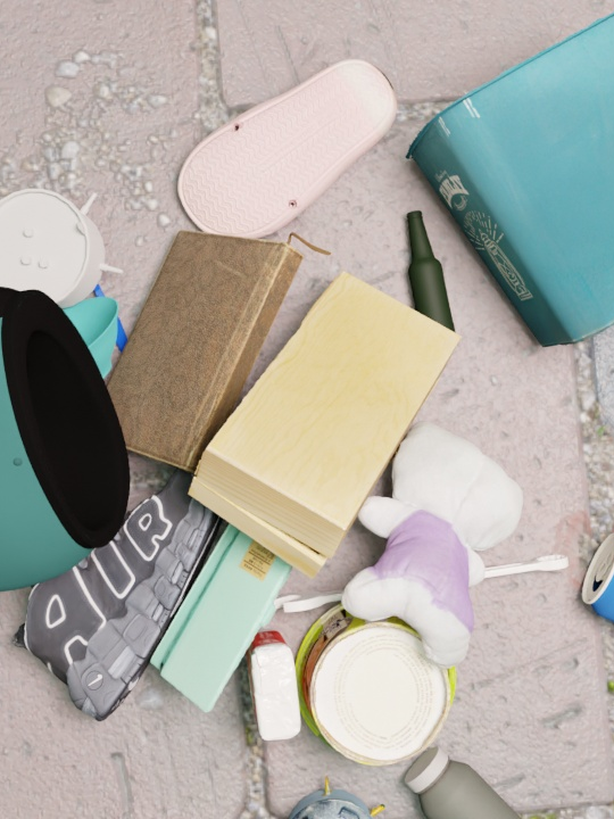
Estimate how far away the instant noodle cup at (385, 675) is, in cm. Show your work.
Edge pixels: (376, 620), (375, 766)
True size parallel to the image plane: about 12.7 cm
Size in pixels = sqrt((376 - 375)^2 + (766 - 620)^2) = 146 px
Focal length: about 1040 px
Distance from the camera = focal length * true size / size in pixels = 1040 * 12.7 / 146 = 90.5 cm
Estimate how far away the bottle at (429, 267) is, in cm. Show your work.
Edge pixels: (414, 210), (437, 322)
True size parallel to the image plane: about 10.6 cm
Size in pixels = sqrt((437 - 414)^2 + (322 - 210)^2) = 114 px
Distance from the camera = focal length * true size / size in pixels = 1040 * 10.6 / 114 = 96.7 cm
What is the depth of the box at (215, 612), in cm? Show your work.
Edge pixels: (267, 549), (176, 689)
True size parallel to the image plane: about 14.4 cm
Size in pixels = sqrt((267 - 176)^2 + (689 - 549)^2) = 167 px
Distance from the camera = focal length * true size / size in pixels = 1040 * 14.4 / 167 = 89.7 cm
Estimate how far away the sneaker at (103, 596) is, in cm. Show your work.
Edge pixels: (49, 671), (218, 519)
True size parallel to the image plane: about 19.9 cm
Size in pixels = sqrt((218 - 49)^2 + (671 - 519)^2) = 227 px
Distance from the camera = focal length * true size / size in pixels = 1040 * 19.9 / 227 = 91.2 cm
